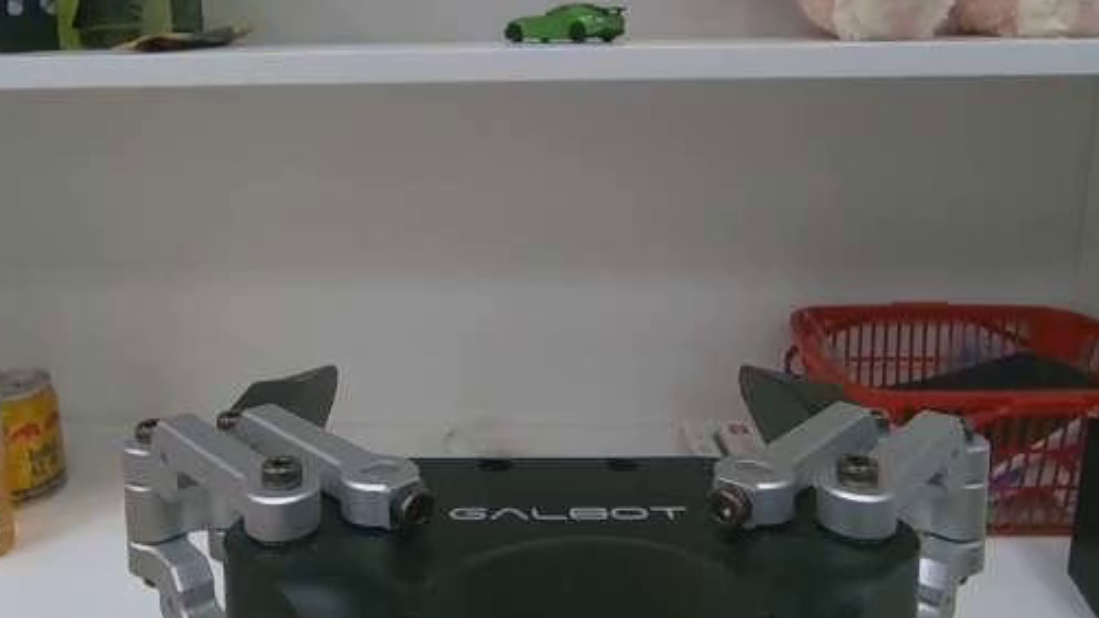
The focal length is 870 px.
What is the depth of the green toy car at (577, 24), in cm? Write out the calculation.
Real size ~ 7.7 cm
Edge pixels: (508, 24), (625, 24)
Size in the image = 625 - 508 = 117 px
Depth = focal length * real size / size in the image = 870 * 7.7 / 117 = 57.3 cm
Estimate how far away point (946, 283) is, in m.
0.731
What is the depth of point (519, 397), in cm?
76.9
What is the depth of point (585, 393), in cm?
76.5
